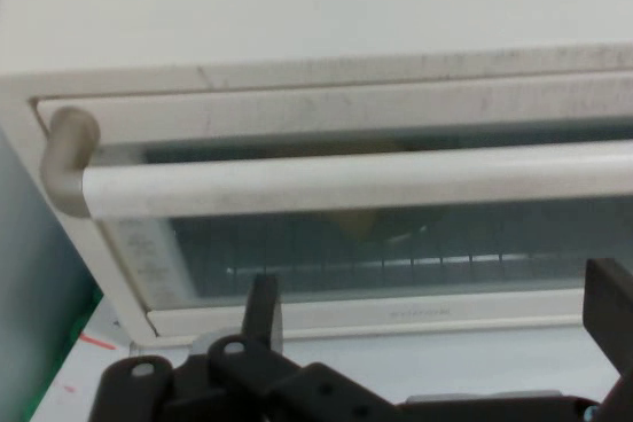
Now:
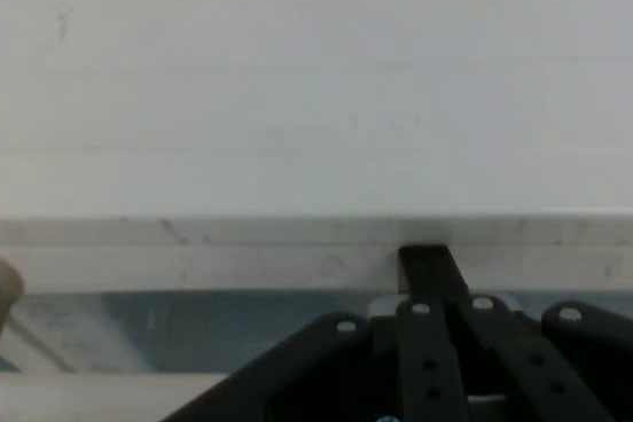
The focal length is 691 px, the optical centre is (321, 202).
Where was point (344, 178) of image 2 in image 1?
[312, 39]
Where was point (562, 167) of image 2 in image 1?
[447, 27]
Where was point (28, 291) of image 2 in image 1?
[102, 141]
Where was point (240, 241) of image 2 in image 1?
[247, 85]
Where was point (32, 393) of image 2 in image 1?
[122, 172]
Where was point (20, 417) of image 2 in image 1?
[115, 187]
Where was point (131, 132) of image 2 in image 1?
[172, 21]
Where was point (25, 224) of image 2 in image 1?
[109, 75]
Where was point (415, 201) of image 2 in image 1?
[357, 49]
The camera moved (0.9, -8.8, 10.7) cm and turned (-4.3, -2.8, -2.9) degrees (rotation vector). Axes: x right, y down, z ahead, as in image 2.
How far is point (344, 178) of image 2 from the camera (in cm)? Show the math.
Same point in image 1: (312, 39)
Lens distortion: small
With the camera's turn undone = (312, 39) rotated by (4.3, 2.8, 2.9) degrees = (356, -16)
Shift in y = -16 - 178 = -194 px
Pixels from centre = -16 - 202 = -218 px
Depth = (focal length * move down - pixels from centre * move ahead) / shift = (691 * (-8.8) - (-218) * 10.7) / (-194) = (-6080.8 - (-2332.6)) / (-194) = -3748.2 / (-194) = 19.3 cm
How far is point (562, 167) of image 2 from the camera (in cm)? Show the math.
Same point in image 1: (447, 27)
Lens distortion: small
With the camera's turn undone = (447, 27) rotated by (4.3, 2.8, 2.9) degrees = (496, -24)
Shift in y = -24 - 167 = -191 px
Pixels from centre = -24 - 202 = -226 px
Depth = (focal length * move down - pixels from centre * move ahead) / shift = (691 * (-8.8) - (-226) * 10.7) / (-191) = (-6080.8 - (-2418.2)) / (-191) = -3662.6 / (-191) = 19.2 cm
